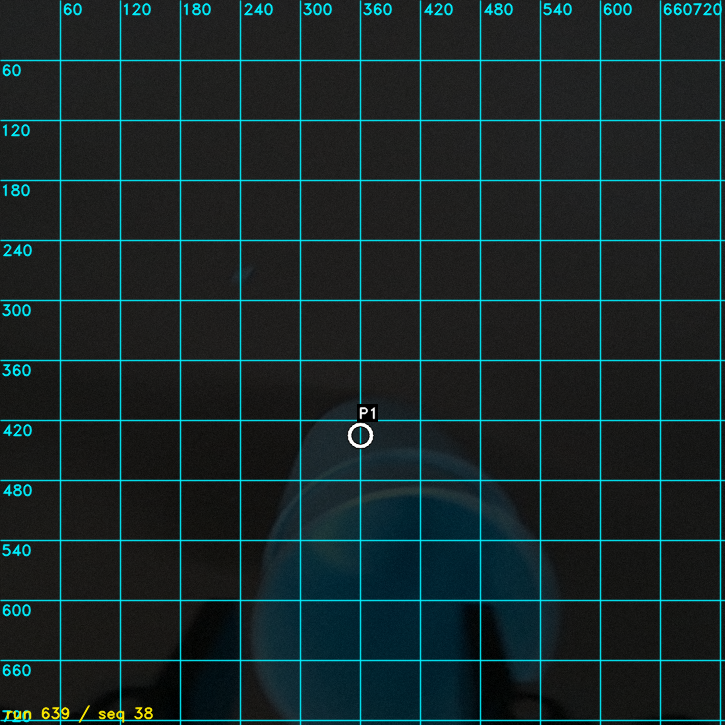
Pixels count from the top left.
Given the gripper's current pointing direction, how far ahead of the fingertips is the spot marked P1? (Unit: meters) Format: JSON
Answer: {"estimate_m": 0.083}
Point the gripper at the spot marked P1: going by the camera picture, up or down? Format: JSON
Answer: {"estimate": "up"}
